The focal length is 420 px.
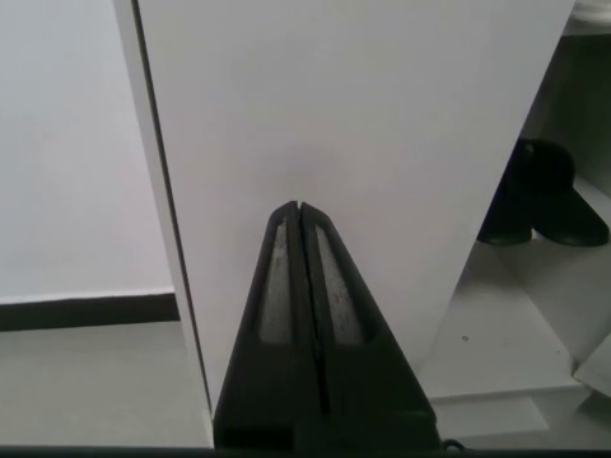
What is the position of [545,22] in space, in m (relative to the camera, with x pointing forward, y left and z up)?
(0.252, -0.135, 0.117)

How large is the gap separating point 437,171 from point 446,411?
49.3cm

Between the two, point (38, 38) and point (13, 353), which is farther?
point (13, 353)

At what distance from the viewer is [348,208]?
1.020 feet

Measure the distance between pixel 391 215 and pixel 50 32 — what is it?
1.391ft

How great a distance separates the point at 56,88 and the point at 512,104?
1.587 ft

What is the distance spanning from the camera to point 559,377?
582mm

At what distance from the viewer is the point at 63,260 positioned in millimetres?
644

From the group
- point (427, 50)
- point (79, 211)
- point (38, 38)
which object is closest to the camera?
point (427, 50)

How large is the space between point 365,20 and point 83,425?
67.6 centimetres

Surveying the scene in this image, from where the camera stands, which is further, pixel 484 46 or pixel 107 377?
pixel 107 377

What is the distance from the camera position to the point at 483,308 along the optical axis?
65.6cm

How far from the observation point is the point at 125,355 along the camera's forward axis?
0.698 m

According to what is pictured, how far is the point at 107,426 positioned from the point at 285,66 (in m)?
0.619

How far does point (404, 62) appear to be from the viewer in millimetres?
250

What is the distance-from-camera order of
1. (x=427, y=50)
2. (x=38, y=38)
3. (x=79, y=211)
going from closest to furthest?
(x=427, y=50)
(x=38, y=38)
(x=79, y=211)

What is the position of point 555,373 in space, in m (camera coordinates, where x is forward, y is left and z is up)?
(0.586, -0.330, -0.192)

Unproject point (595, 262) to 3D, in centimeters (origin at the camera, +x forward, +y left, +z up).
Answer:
(55.5, -35.7, -4.2)

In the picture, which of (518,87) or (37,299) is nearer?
(518,87)

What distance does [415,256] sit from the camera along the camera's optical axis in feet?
1.178

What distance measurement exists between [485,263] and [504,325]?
0.396 feet

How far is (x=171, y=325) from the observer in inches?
29.49

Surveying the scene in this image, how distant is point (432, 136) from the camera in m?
0.287
